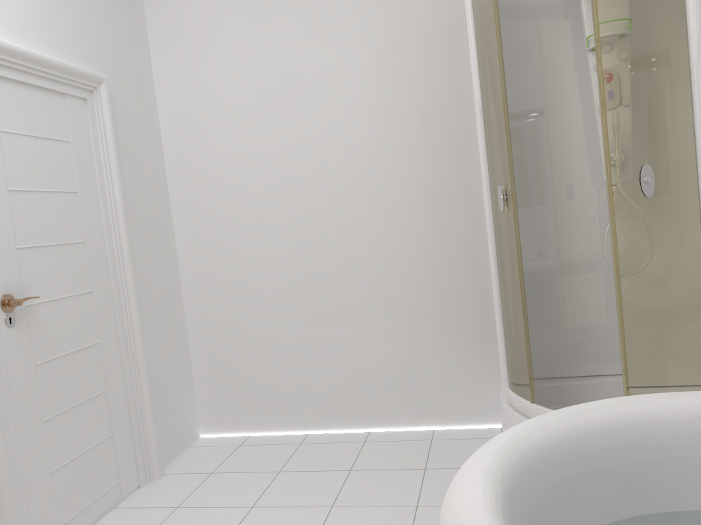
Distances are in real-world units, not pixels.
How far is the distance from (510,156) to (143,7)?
7.02ft

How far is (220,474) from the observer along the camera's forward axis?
9.24ft

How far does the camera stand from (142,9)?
10.4 feet

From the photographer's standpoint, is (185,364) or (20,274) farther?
(185,364)

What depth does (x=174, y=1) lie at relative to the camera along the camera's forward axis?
3171mm

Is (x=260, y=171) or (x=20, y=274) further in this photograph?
(x=260, y=171)

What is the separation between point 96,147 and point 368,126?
127cm

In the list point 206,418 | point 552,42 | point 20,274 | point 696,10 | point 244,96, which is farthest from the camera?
point 206,418

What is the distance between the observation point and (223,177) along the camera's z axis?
320cm

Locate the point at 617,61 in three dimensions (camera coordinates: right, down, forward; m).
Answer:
(0.86, -0.64, 1.95)

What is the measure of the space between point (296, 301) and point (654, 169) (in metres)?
1.83

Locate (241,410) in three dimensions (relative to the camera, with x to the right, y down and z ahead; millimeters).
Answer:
(-591, 807, 3305)

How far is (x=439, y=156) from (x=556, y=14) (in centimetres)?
82

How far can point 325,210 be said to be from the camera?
3.10 metres

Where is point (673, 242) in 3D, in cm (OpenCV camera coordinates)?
(103, -6, 194)

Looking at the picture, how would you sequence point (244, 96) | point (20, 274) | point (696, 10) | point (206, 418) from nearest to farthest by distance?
point (696, 10), point (20, 274), point (244, 96), point (206, 418)

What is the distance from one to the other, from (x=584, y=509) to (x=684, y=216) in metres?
1.13

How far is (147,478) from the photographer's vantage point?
2795 millimetres

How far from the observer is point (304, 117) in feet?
10.1

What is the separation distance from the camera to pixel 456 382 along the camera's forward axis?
9.97ft

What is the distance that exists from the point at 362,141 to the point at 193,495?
1.82m

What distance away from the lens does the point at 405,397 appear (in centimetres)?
310
